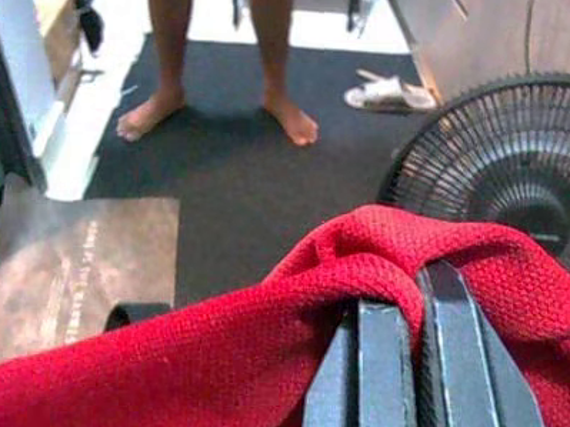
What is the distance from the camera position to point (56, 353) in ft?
0.415

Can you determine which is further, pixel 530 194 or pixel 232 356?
pixel 530 194

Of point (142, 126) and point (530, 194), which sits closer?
point (530, 194)

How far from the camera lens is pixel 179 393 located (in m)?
0.109

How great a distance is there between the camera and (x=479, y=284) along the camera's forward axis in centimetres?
10.2

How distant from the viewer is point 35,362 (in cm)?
13.0

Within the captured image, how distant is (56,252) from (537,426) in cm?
111.7

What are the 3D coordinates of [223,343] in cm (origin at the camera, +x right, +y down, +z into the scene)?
(-1.0, 2.2, 10.1)

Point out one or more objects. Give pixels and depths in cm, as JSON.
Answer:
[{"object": "red cloth", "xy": [155, 416], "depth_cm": 11.3}]

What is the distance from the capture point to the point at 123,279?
41.93 inches

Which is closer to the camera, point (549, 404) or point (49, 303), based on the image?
point (549, 404)

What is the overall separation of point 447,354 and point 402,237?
27 mm

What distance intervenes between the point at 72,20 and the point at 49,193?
47.4cm

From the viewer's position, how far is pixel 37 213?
115.6 centimetres

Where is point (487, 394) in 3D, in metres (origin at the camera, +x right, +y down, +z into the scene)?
(0.026, 0.023, 0.074)

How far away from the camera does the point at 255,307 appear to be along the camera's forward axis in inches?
3.83

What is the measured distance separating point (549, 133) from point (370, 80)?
1109 mm

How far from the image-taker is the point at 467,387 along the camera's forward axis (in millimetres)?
74
